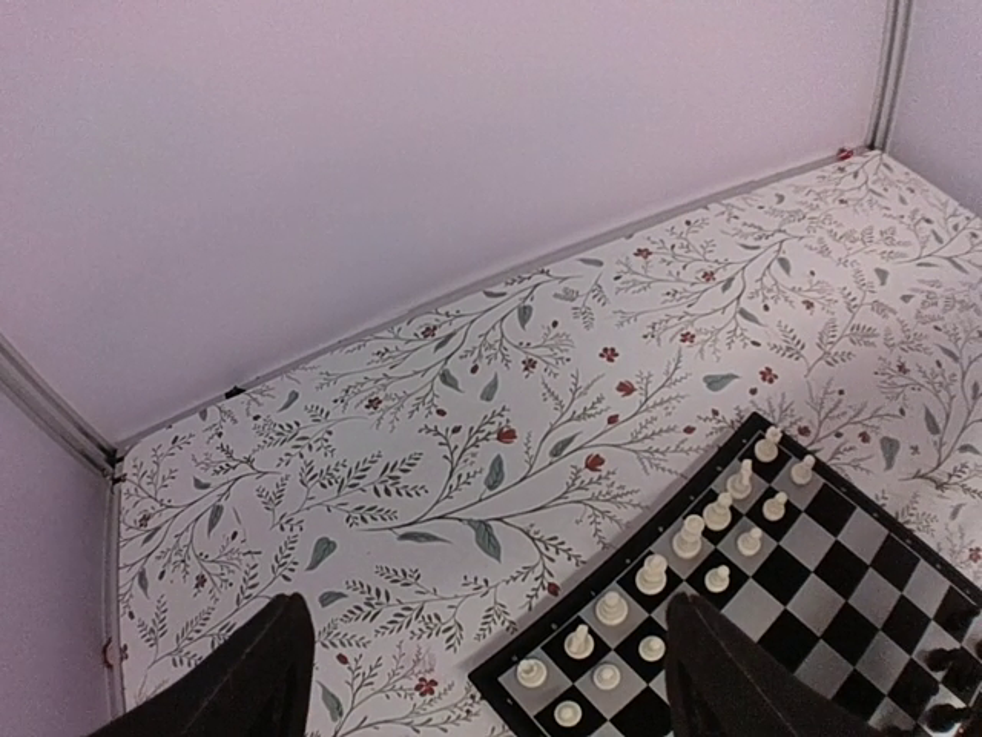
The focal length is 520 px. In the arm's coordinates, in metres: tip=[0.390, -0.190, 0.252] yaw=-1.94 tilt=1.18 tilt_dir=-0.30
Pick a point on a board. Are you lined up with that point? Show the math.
Board: at (844, 594)
Spot straight below the gripper: (551, 704)
Error right in the picture ≈ 0.196 m
Error up in the picture ≈ 0.038 m
Picture right, in the arm's axes = (cos(yaw), sin(yaw)) = (cos(-1.94), sin(-1.94)) = (-0.361, -0.933)
Picture up, in the arm's axes = (-sin(yaw), cos(yaw)) = (0.933, -0.361)
Move = error right × picture right + error up × picture up = 0.196 × (-0.361, -0.933) + 0.038 × (0.933, -0.361) = (-0.035, -0.197) m
Goal = tip + move = (0.390, -0.190) + (-0.035, -0.197) = (0.355, -0.387) m
Distance to move = √((-0.035)² + (-0.197)²) = 0.200 m
Lined up (within 0.02 m)? 0.200 ≥ 0.02, so no
